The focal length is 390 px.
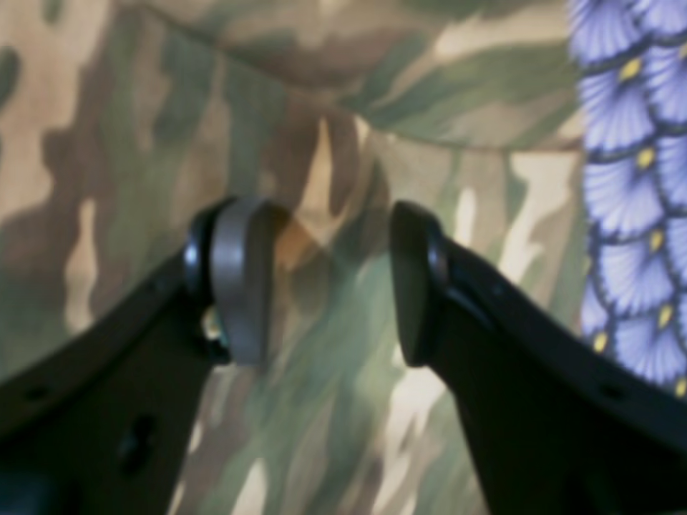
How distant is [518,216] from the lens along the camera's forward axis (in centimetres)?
13.6

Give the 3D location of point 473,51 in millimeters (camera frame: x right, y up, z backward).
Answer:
(40, 64, -122)

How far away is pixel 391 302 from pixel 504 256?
0.04 m

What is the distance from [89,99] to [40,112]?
0.043 feet

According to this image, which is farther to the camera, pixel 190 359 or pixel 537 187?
pixel 537 187

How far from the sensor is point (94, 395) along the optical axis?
2.26 inches

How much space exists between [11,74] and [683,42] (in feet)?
0.70

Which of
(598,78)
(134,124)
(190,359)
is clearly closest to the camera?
(190,359)

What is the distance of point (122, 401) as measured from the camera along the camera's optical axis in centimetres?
6.4

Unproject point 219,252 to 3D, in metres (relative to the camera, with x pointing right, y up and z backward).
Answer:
(-0.026, 0.001, -0.080)

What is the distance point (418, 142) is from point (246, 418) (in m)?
0.11

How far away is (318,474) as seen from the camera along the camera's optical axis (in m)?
0.14

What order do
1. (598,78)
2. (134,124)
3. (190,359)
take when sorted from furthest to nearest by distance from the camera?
(598,78) > (134,124) > (190,359)

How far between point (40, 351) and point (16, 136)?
6.1cm

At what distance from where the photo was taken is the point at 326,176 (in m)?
0.12

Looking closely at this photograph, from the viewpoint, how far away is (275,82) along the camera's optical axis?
11.1 cm

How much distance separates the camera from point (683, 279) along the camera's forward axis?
0.15 metres

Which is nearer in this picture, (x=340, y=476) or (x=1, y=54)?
(x=1, y=54)

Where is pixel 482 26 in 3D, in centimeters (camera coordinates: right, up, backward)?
(4.3, 7.1, -12.2)

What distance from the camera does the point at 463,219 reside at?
0.13 m

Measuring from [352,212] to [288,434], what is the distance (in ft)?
0.26

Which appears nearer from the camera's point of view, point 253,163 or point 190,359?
point 190,359

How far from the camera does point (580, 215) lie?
0.14 metres
